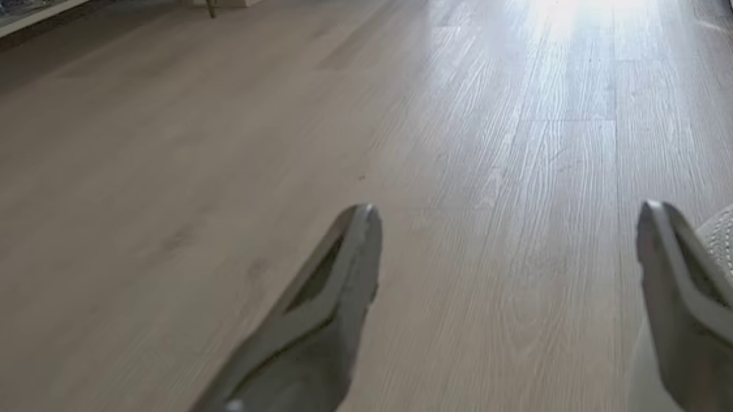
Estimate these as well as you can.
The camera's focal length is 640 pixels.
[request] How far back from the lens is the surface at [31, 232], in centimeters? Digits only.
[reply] 111.8
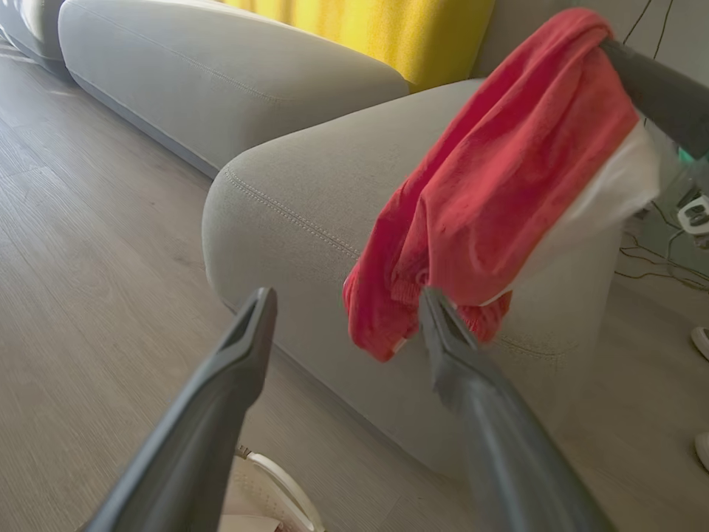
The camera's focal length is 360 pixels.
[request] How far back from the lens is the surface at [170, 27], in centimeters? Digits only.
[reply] 86.5
